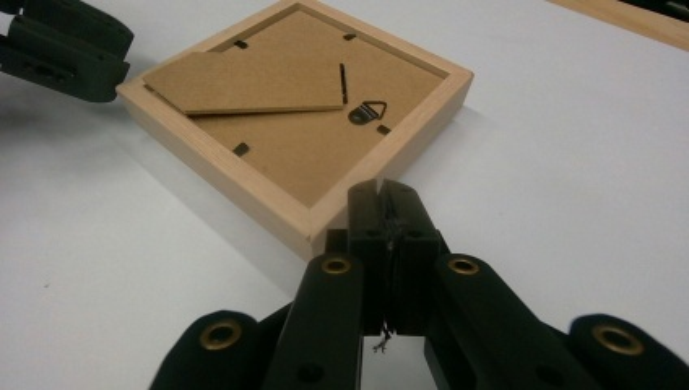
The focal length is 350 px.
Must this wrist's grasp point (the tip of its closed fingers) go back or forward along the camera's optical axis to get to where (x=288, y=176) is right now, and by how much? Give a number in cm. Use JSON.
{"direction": "forward", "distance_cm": 2.2}

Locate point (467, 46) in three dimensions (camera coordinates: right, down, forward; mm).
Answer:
(83, -100, 235)

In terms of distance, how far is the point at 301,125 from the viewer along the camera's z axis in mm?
150

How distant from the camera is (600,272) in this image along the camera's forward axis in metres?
0.145

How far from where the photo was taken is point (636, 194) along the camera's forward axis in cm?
16.9

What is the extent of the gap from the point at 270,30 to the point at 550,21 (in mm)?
205

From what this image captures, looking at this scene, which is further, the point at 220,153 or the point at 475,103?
the point at 475,103

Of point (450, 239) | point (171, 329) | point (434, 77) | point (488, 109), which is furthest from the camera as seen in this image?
point (488, 109)

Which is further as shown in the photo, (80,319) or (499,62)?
(499,62)

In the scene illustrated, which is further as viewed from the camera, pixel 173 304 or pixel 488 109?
pixel 488 109

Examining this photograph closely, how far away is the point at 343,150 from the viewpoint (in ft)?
0.469

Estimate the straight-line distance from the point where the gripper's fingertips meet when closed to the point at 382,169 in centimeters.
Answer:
3.0

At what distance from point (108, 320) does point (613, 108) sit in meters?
0.273

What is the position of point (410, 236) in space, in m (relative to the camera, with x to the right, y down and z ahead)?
(0.013, 0.008, 0.070)

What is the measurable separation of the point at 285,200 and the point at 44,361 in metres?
0.098

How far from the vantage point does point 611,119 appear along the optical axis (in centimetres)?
19.9

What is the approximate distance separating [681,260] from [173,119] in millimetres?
223

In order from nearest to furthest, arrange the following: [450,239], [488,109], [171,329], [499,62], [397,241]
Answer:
1. [397,241]
2. [171,329]
3. [450,239]
4. [488,109]
5. [499,62]

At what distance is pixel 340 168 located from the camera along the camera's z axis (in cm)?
13.8

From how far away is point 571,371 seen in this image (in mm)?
44

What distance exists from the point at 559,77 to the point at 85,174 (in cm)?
27.1

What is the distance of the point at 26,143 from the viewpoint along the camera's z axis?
0.175 meters

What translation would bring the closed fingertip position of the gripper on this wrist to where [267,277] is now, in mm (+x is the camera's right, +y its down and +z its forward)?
(-39, 24, 28)

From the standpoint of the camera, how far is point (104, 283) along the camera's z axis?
0.136m

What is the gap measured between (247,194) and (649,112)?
23.0cm

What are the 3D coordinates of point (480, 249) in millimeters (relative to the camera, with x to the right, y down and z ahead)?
(58, 23, 149)

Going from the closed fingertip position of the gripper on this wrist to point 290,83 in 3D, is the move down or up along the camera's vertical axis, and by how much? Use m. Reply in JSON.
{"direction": "up", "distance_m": 0.059}
